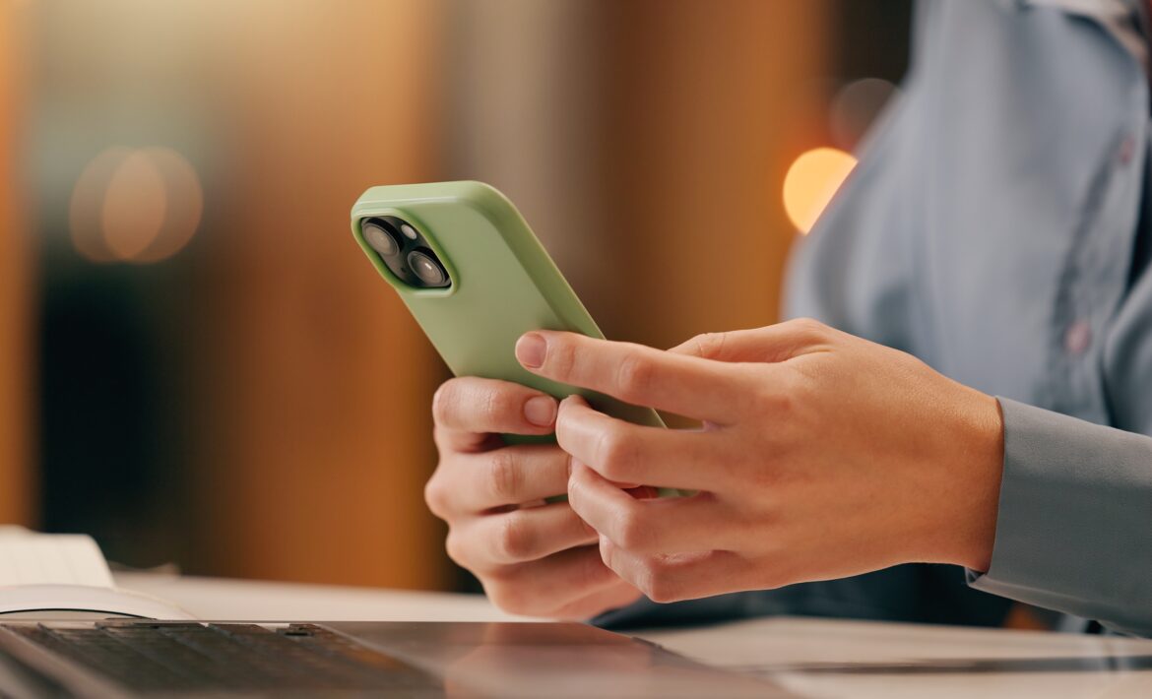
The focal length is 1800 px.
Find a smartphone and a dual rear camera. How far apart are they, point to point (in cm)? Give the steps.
Smartphone: pixel (476, 281), depth ≈ 58.7 cm
Dual rear camera: pixel (405, 252), depth ≈ 59.6 cm
Gap in the image plane ≈ 2.6 cm
Depth gap = 59.6 - 58.7 = 0.9 cm
Distance = √(gap in the image plane² + depth gap²) = √(2.6² + 0.9²) = 2.8 cm
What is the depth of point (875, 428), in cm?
55.2
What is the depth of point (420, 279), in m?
0.606
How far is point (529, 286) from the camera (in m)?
0.573
